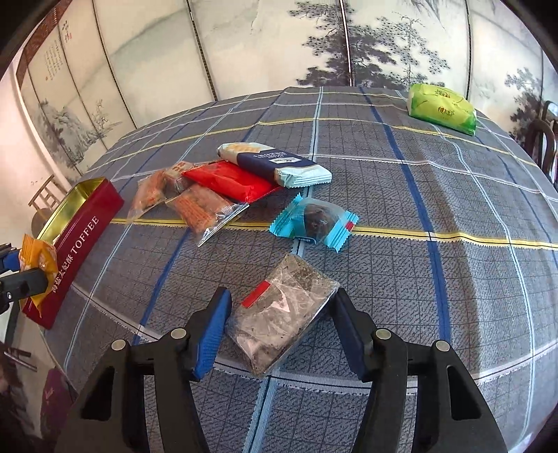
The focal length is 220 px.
> What's the distance to the red pack at (230, 183) from the camera position? (Unit: cm) Answer in JSON.
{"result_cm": 17.5}
> The navy biscuit pack at (276, 164) is how far from the camera? (Unit: cm) Answer in JSON.
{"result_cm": 17.3}
> camera-to-green pack at (440, 108) minus camera-to-blue-wrapped sweet at (315, 223)? (Unit: cm) Answer in JSON.
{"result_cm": 9.7}
> In terms of depth, which comes first from the camera: the surface at (337, 306) or the surface at (425, 136)? Answer in JSON.
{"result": "surface at (337, 306)"}
